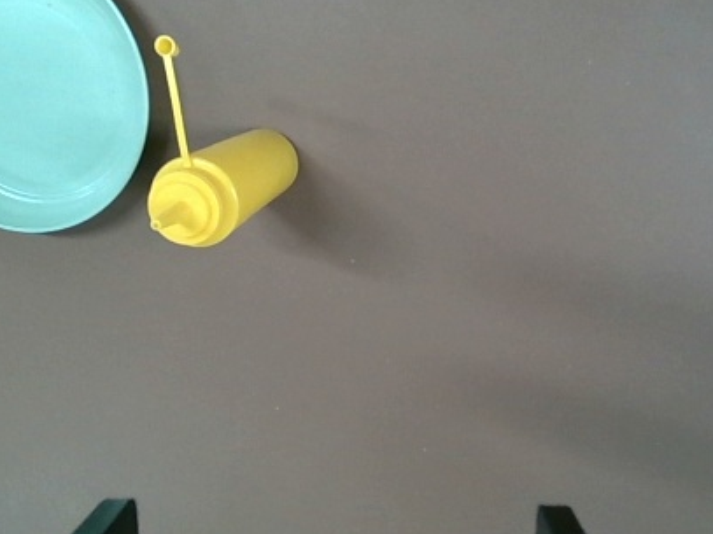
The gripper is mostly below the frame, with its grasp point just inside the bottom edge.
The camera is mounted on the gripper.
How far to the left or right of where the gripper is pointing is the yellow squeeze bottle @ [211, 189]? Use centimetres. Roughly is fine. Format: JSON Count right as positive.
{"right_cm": -8}
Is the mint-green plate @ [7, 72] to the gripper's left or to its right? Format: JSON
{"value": "left"}
